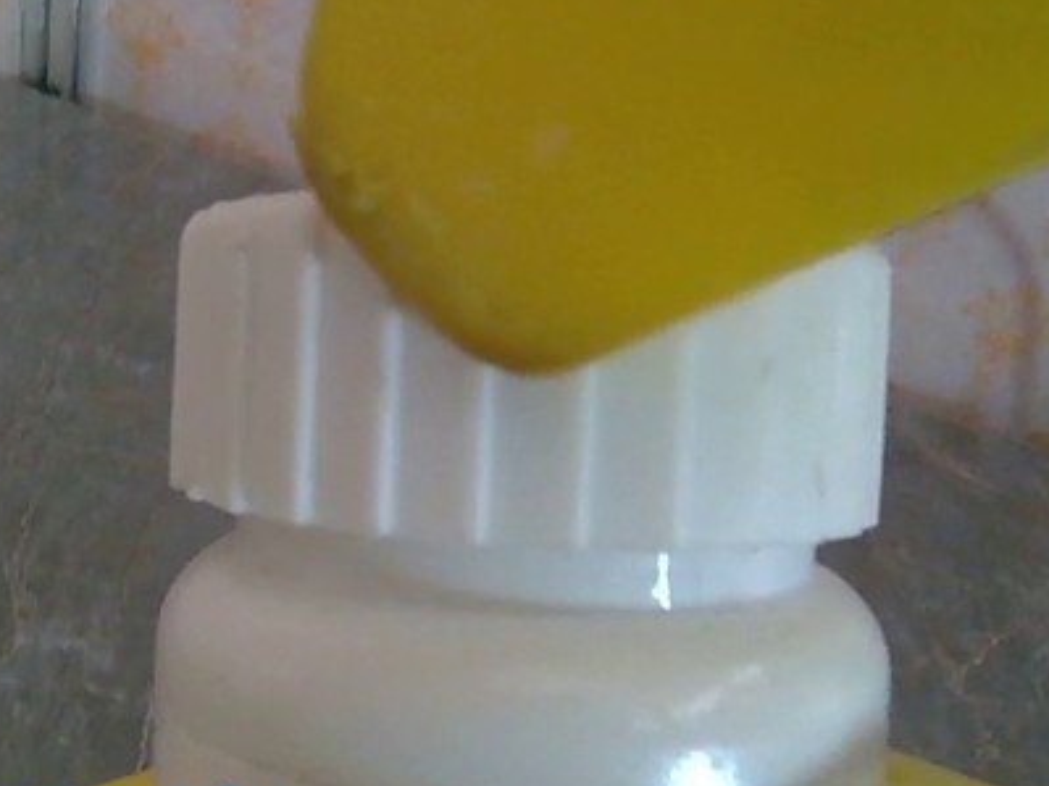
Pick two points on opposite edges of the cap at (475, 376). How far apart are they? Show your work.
True size ~ 4.3 cm
Edges: (176, 347), (883, 417)
Apparent size = sqrt((883 - 176)**2 + (417 - 347)**2) = 710 px
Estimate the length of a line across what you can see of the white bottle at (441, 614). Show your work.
True size ~ 4.3 cm
Edges: (165, 609), (875, 623)
Apparent size = sqrt((875 - 165)**2 + (623 - 609)**2) = 710 px
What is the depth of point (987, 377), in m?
0.616
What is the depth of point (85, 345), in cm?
40.5
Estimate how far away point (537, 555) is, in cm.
5.5
